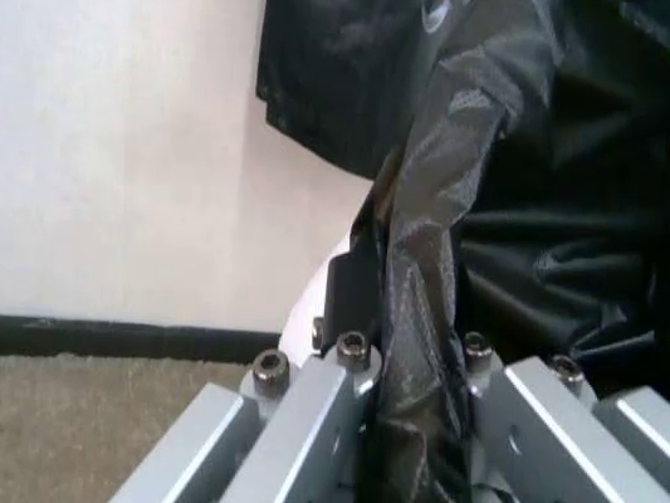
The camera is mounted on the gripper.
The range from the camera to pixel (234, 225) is 51 centimetres.
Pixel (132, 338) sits 57 centimetres from the camera.
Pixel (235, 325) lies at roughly 60 centimetres from the camera.
